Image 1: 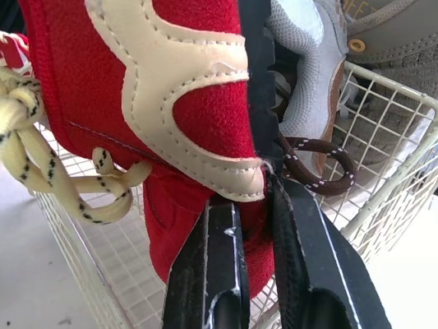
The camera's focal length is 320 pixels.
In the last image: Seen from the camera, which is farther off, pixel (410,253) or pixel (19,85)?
pixel (410,253)
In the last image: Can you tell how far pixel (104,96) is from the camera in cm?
~7.7 centimeters
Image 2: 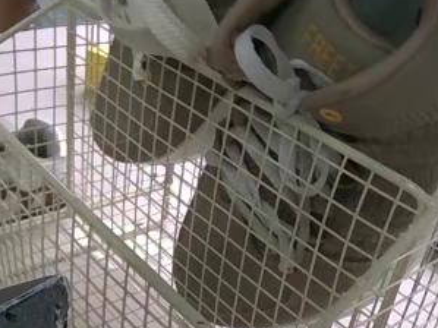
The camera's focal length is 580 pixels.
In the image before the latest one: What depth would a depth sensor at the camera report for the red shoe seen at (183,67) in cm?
~6.5 centimeters
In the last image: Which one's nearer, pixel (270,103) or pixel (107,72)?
pixel (270,103)
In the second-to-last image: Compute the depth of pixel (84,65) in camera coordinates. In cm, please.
~7.4 centimeters
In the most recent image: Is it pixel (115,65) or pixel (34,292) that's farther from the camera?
pixel (115,65)
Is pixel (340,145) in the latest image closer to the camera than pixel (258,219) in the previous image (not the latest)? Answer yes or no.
no
